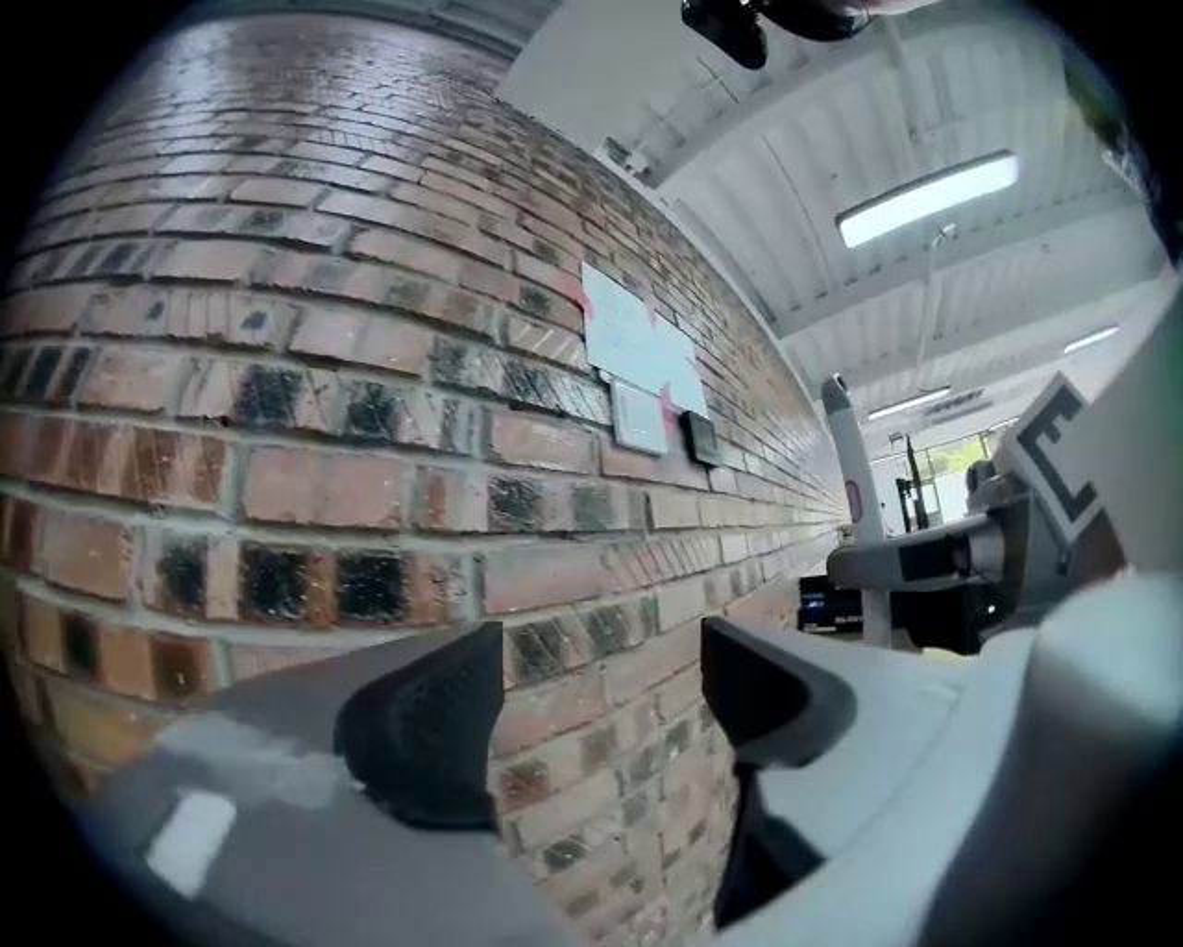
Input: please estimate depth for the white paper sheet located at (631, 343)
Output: about 40 centimeters
